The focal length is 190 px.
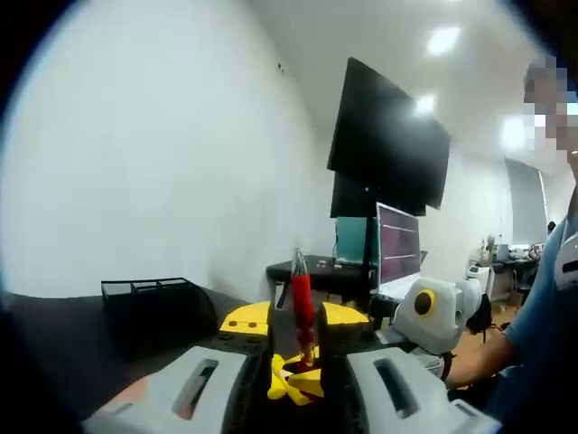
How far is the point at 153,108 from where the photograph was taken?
1.386ft

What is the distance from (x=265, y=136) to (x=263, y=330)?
118.3 cm

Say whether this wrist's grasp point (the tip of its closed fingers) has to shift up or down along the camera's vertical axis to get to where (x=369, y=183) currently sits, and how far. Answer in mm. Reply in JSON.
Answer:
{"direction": "up", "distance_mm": 141}

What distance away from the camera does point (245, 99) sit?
0.88 metres

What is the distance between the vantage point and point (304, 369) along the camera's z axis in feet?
0.36

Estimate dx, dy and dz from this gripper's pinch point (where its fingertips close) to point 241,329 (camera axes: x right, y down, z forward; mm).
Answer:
(-20, 0, -52)

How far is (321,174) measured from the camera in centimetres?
227.9

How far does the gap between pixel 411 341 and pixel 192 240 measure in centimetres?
73.7

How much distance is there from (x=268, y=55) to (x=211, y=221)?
1.22m

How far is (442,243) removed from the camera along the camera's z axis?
1.66 metres

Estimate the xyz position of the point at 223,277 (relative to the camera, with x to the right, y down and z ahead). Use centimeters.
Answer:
(-33.1, 28.9, 84.0)

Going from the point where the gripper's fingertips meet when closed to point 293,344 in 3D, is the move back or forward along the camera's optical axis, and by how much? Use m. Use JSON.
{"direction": "forward", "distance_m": 0.217}

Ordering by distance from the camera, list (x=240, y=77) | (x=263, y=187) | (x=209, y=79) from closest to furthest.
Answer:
(x=209, y=79)
(x=240, y=77)
(x=263, y=187)

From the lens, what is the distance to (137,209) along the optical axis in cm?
43.3

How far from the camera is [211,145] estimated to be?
71.7 cm

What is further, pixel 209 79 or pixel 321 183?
pixel 321 183

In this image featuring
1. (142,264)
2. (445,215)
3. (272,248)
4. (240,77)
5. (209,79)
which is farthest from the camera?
(445,215)

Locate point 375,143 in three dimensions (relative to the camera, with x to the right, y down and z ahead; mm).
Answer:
(234, -208, 478)

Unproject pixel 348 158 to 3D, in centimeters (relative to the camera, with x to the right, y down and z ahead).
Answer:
(14.2, -14.8, 46.0)

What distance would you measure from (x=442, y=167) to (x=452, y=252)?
167.0 cm

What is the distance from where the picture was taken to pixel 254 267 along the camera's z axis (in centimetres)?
108.9

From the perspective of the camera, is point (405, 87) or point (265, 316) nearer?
point (265, 316)

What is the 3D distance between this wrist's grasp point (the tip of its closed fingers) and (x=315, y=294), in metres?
1.15

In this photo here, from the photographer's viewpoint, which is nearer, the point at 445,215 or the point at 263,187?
the point at 263,187

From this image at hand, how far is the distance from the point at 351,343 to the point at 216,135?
2.836ft

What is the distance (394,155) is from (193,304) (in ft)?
2.21

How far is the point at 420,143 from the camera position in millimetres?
540
